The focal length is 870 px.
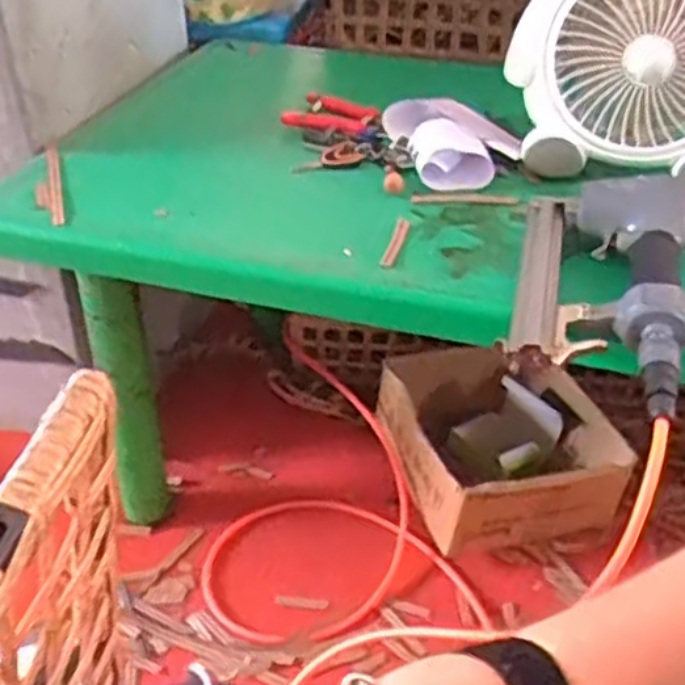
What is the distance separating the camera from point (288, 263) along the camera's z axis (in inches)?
29.45

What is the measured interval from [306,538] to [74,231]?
1.632ft

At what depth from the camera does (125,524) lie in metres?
1.133

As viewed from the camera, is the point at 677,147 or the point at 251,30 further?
the point at 251,30

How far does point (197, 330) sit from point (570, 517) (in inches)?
24.72

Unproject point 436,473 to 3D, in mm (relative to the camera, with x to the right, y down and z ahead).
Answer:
(110, 152, 1021)

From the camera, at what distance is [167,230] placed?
2.637ft

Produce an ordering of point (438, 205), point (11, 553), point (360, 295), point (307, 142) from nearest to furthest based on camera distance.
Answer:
point (11, 553) → point (360, 295) → point (438, 205) → point (307, 142)

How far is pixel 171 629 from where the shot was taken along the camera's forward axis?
1.023m

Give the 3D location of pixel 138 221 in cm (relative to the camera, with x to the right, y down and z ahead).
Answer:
(-19.1, -11.4, 82.1)

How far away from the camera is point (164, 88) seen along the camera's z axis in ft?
3.295

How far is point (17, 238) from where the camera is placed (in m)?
0.817

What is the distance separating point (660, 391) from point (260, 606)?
0.619 meters

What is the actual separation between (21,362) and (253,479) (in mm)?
339

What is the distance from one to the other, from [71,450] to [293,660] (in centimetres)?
68.5

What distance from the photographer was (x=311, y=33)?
1.235 m

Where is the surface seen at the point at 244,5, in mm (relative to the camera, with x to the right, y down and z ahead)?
(-137, -472, 1207)

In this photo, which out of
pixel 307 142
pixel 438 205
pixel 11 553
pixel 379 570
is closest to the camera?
pixel 11 553

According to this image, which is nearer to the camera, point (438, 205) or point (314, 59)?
point (438, 205)

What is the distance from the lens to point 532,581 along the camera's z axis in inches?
40.43

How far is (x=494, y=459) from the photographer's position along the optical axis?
3.649ft

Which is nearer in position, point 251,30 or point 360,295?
point 360,295

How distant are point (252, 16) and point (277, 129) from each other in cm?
36.1
